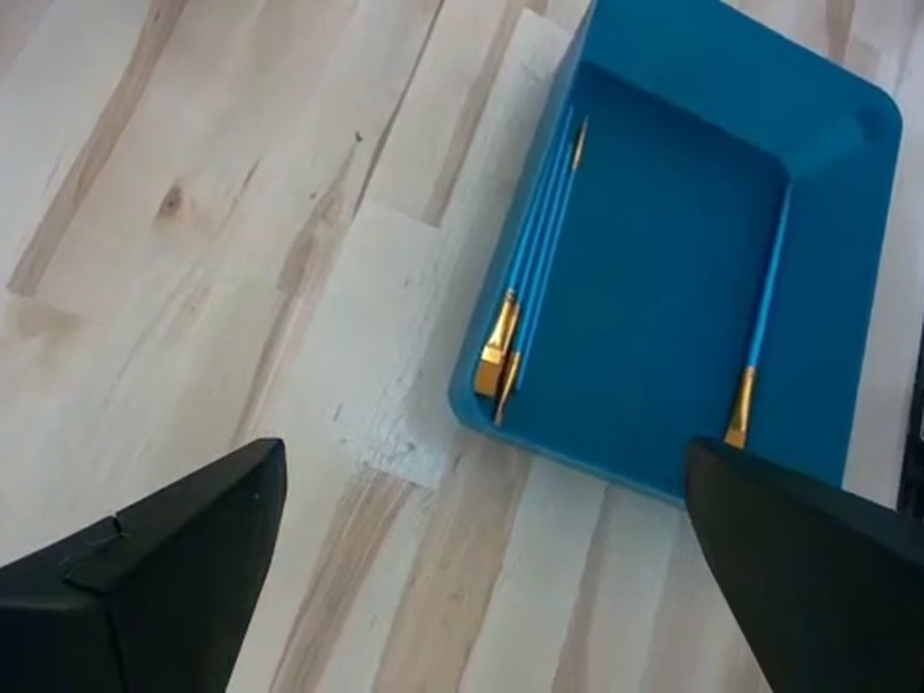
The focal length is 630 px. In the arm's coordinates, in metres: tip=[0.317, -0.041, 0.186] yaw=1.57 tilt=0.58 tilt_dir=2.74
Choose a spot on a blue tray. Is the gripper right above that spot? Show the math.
Blue tray: at (726, 116)
Where the gripper would land: (352, 465)
Error right in the picture ~ 0.225 m
Error up in the picture ~ 0.209 m
Picture right, in the arm's axes = (cos(yaw), sin(yaw)) = (cos(1.57), sin(1.57)) = (0.001, 1.000)
Picture up, in the arm's axes = (-sin(yaw), cos(yaw)) = (-1.000, 0.001)
Move = error right * picture right + error up * picture up = 0.225 * (0.001, 1.000) + 0.209 * (-1.000, 0.001) = (-0.209, 0.225) m
New position = tip + move = (0.317, -0.041) + (-0.209, 0.225) = (0.108, 0.184) m
Length of the move = sqrt((-0.209)**2 + 0.225**2) = 0.307 m
Lined up (within 0.02 m)? 0.307 >= 0.02, so no
